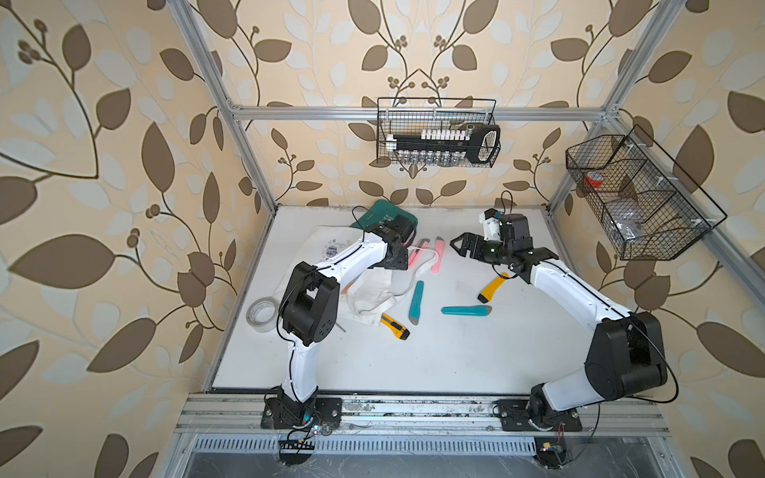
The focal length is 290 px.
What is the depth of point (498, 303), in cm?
95.5
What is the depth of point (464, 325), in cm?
91.0
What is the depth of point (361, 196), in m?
1.22
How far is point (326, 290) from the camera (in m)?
0.51
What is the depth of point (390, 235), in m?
0.68
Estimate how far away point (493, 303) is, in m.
0.96
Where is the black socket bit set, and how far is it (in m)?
(480, 143), 0.851 m
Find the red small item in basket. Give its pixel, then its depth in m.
(592, 178), 0.893 m
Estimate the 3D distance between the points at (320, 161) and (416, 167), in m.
0.36
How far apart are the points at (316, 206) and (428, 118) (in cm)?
59.5
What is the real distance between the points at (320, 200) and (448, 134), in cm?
62.8
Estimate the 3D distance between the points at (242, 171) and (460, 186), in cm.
83.0
